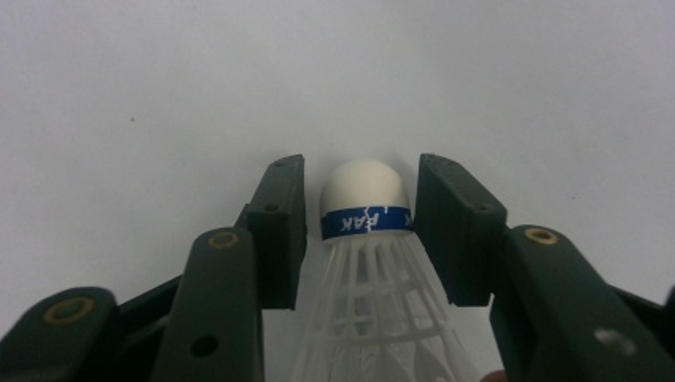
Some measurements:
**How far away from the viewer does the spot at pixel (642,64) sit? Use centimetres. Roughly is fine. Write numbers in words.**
twelve centimetres

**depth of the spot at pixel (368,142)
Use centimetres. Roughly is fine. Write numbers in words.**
eleven centimetres

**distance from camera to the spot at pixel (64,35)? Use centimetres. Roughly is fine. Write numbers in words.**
ten centimetres

